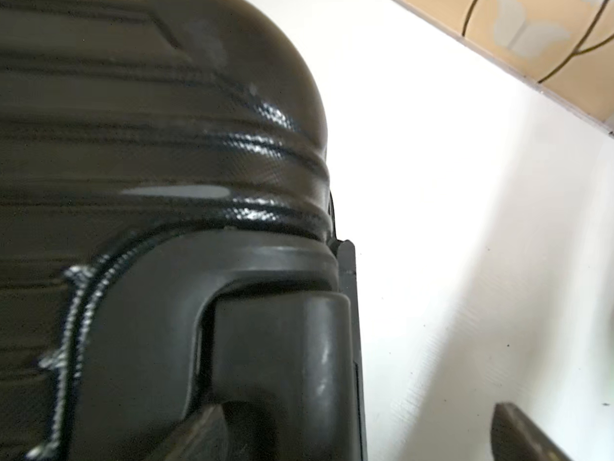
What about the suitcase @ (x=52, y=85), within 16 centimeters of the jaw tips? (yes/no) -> yes
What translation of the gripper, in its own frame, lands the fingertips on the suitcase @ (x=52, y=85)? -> left 8.1 centimeters, then up 8.1 centimeters, then forward 3.3 centimeters
